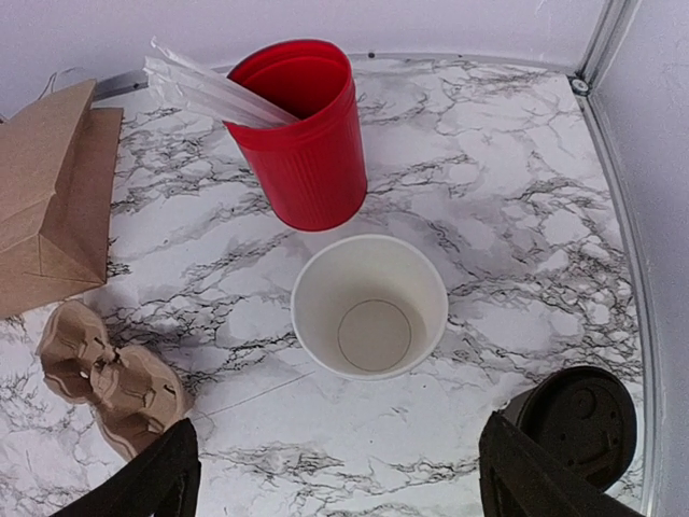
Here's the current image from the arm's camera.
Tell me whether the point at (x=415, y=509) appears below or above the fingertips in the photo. below
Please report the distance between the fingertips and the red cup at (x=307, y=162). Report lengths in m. about 0.216 m
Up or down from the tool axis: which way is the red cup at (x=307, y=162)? up
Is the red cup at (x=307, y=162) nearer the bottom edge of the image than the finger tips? no
